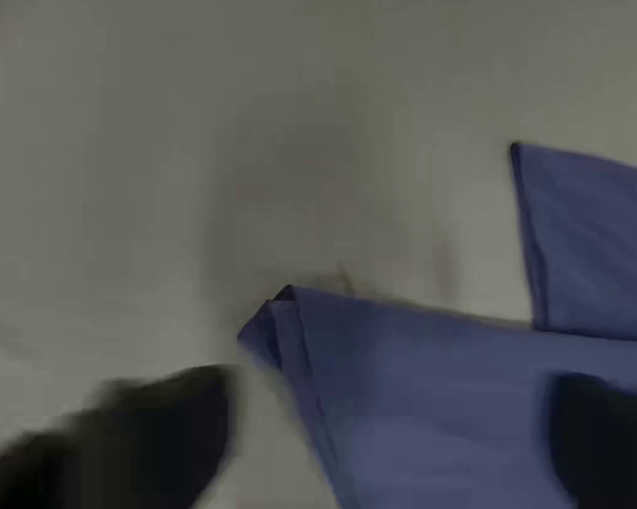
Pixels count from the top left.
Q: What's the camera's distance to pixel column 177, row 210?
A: 20.3 centimeters.
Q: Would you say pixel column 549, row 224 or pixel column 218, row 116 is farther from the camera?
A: Pixel column 218, row 116.
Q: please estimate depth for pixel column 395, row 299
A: 18.3 centimeters.
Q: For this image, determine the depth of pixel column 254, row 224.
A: 19.9 centimeters.
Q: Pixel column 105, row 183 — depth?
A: 21.0 centimeters.
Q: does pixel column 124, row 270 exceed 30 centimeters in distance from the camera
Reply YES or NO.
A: NO.
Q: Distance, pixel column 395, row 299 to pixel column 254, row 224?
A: 9.0 centimeters.
